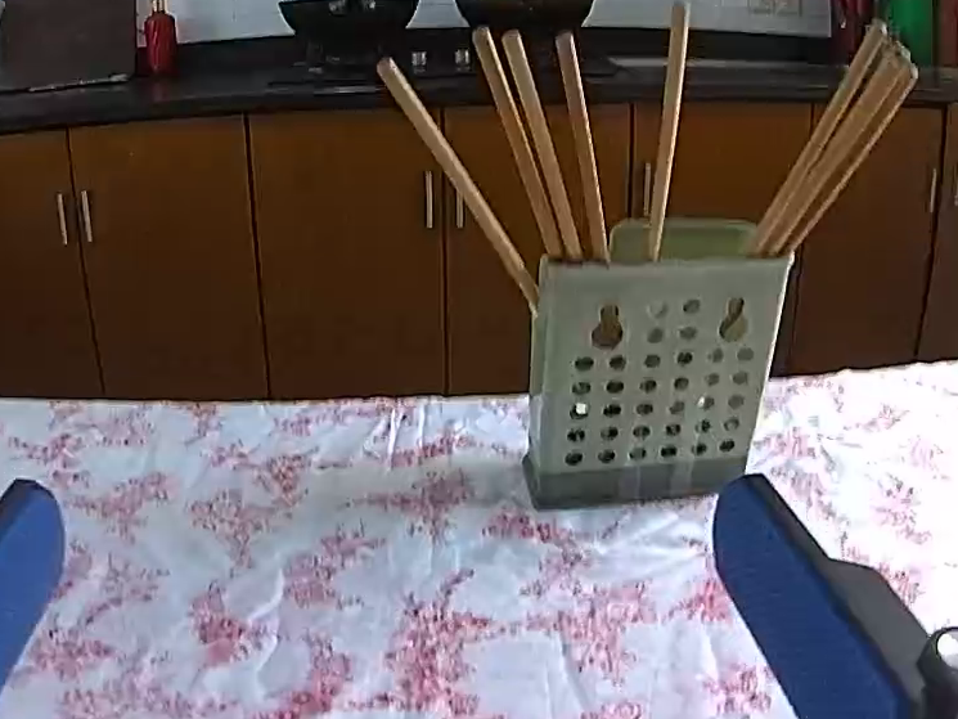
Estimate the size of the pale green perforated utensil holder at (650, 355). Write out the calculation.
Actual span ~ 14.8 cm
Opposite edges: (650, 500), (665, 231)
Span in the image = sqrt((665 - 650)**2 + (500 - 231)**2) = 269 px
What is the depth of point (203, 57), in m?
1.987
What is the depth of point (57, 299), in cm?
159.2
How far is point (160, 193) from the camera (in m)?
1.524
